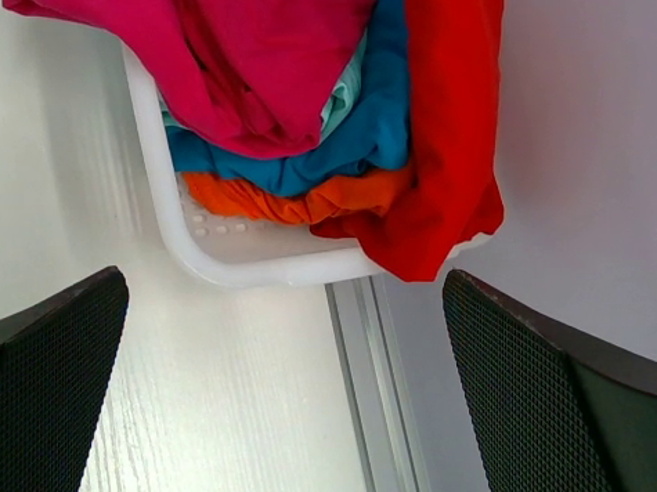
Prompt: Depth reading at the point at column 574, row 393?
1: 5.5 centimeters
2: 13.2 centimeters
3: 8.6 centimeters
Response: 3

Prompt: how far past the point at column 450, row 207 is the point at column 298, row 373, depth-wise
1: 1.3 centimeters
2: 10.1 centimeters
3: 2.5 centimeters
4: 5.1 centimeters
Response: 2

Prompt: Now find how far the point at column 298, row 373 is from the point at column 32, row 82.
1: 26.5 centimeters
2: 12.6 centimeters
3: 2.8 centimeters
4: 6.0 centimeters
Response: 1

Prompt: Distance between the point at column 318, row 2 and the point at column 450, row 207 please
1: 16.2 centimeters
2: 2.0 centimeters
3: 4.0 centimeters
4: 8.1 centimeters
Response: 1

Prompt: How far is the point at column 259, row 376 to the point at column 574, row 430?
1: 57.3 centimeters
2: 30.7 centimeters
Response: 2

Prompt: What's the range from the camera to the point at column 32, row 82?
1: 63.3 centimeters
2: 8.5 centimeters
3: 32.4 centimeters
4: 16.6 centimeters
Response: 3

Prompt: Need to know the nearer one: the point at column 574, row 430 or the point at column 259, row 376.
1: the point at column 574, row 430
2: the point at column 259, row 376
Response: 1

